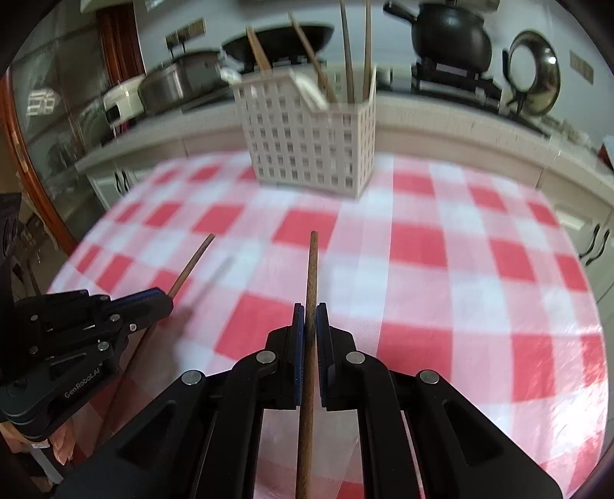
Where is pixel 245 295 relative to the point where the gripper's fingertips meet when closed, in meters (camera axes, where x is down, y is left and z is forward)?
(-0.002, 0.053, 0.059)

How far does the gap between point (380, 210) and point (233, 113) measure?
0.300 m

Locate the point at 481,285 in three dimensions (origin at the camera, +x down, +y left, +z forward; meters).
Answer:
(0.027, -0.151, 0.166)

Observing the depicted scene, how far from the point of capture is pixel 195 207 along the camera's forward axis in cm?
29.5

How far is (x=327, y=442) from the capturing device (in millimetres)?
107

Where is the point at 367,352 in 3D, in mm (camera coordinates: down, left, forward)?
(66, -39, 146)

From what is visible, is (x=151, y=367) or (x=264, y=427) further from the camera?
(x=151, y=367)

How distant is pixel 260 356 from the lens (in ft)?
0.255

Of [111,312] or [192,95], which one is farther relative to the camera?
[192,95]

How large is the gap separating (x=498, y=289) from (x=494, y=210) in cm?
13.4

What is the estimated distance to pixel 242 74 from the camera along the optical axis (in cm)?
47.9

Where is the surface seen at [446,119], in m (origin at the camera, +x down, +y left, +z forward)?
(-0.188, -0.192, 0.249)

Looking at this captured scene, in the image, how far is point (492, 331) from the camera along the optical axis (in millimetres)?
136

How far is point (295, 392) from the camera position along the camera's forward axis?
6.7 cm

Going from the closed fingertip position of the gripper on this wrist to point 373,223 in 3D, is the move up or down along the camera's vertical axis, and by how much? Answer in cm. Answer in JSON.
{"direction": "up", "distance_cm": 6.7}

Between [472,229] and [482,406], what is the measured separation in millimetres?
181

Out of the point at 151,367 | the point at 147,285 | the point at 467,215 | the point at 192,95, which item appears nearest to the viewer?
the point at 151,367

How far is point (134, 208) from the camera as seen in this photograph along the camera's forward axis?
33.5 centimetres

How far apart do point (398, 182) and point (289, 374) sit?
27.9 cm

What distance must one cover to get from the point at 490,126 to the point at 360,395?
36.9cm

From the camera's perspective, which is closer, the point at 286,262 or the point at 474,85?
the point at 286,262

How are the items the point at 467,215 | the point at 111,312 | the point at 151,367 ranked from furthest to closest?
the point at 467,215 > the point at 151,367 > the point at 111,312

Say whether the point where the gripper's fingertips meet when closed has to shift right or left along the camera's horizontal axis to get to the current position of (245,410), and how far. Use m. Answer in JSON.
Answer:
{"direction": "left", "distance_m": 0.018}

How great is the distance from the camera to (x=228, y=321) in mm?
173

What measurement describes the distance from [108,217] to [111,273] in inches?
7.80

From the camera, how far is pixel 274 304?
0.180m

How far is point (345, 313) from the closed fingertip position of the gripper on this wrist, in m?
0.048
